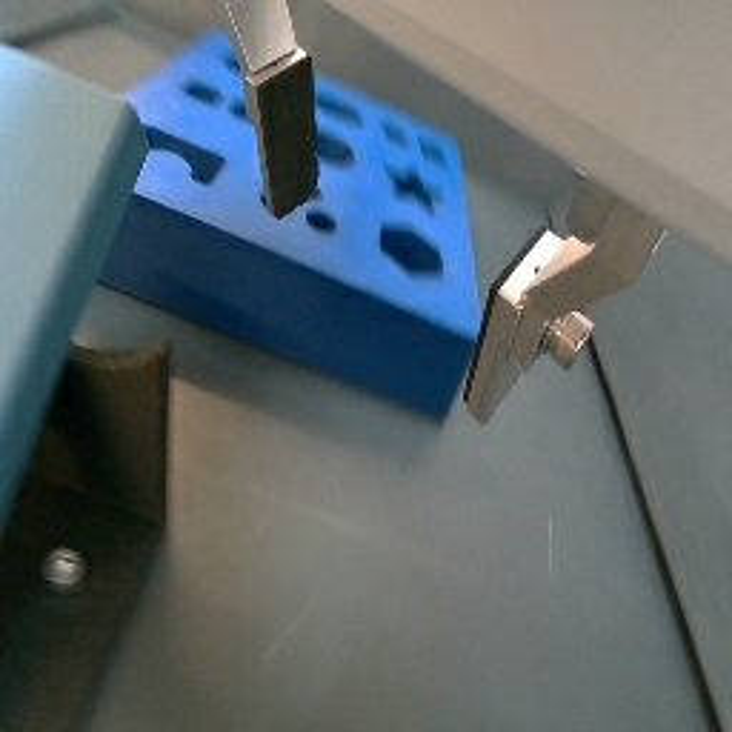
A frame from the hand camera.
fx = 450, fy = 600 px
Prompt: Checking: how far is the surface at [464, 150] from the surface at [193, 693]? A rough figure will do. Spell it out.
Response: Forty-seven centimetres.

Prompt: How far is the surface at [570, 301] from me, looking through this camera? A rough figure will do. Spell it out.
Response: Ten centimetres.

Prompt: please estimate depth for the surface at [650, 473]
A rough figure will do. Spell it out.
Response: Twenty-eight centimetres.

